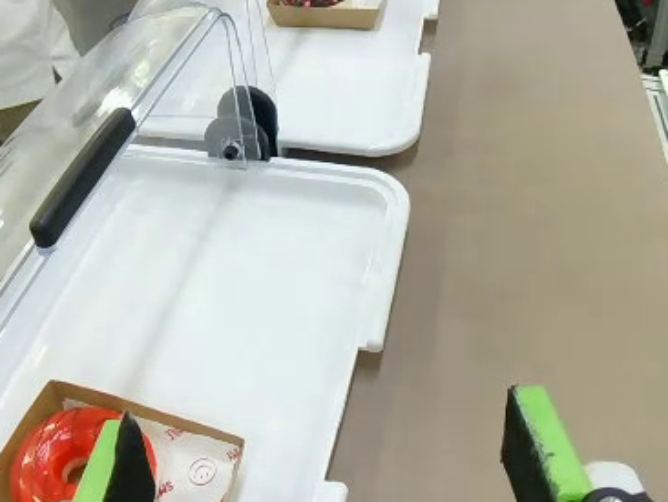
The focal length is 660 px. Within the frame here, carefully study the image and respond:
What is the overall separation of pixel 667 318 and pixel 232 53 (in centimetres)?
39.7

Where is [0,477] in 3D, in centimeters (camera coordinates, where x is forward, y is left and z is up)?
(36.4, 20.6, -14.6)

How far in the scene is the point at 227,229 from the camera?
1.791ft

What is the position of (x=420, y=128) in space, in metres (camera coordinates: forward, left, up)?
(0.643, -0.087, 0.120)

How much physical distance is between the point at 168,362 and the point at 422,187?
0.890 feet

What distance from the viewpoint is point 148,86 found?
35.6 centimetres

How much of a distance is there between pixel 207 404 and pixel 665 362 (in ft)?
1.095

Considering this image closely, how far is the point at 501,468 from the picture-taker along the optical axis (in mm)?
401

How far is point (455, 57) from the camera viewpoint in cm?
73.6

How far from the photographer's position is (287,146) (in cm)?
59.7

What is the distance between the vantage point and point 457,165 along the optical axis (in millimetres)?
605

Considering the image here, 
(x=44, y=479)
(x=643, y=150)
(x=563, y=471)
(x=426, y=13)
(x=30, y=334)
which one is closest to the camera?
(x=563, y=471)

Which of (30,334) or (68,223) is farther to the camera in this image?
(30,334)

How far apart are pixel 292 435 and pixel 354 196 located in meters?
0.220

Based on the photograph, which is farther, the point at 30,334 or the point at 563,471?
the point at 30,334

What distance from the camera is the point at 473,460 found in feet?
1.329

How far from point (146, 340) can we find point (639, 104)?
56.7 cm

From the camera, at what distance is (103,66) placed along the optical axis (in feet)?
1.256

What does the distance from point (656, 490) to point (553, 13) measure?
0.648 m

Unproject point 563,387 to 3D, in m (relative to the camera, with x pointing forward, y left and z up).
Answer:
(0.440, -0.161, -0.096)

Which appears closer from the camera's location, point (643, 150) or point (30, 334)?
point (30, 334)

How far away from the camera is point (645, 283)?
0.502 m

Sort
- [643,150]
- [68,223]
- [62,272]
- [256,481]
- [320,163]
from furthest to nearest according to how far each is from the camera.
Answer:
[643,150] → [320,163] → [62,272] → [256,481] → [68,223]
